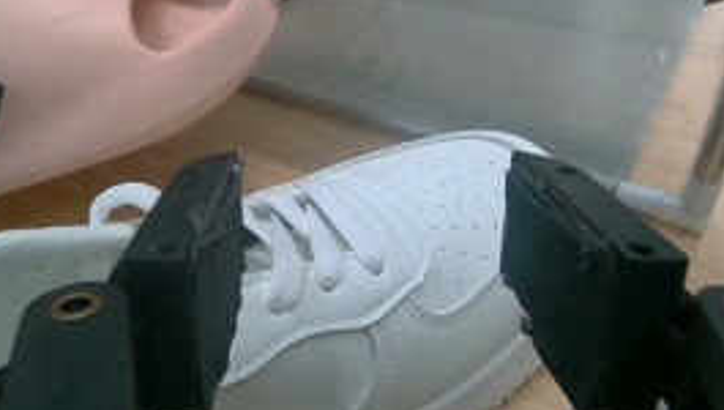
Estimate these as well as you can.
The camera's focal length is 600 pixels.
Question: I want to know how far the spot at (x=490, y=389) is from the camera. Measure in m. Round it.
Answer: Close to 0.20m.

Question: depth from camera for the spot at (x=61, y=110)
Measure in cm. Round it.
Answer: About 24cm from the camera.

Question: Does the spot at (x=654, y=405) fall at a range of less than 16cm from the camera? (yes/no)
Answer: Yes

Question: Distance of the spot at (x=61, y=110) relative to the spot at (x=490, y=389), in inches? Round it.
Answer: Best guess: 8in.

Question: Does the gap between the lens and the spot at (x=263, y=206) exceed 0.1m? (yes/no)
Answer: Yes

